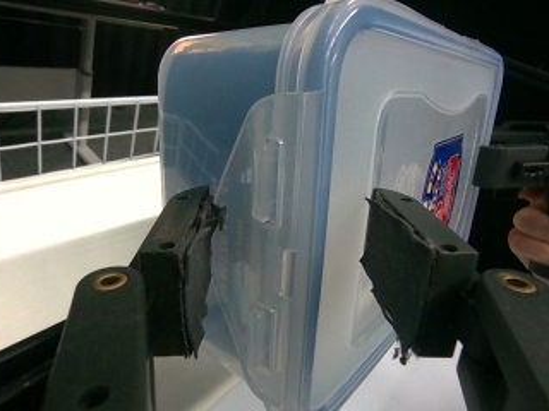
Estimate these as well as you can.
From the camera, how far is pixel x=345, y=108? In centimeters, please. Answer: 9.8 centimeters
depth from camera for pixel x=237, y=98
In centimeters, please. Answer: 11.1 centimeters
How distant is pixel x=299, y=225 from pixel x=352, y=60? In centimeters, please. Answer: 4.4 centimeters
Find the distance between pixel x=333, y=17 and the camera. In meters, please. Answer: 0.088 meters
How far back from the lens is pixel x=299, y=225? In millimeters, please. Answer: 97 millimeters
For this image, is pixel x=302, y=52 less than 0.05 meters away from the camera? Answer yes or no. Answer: no
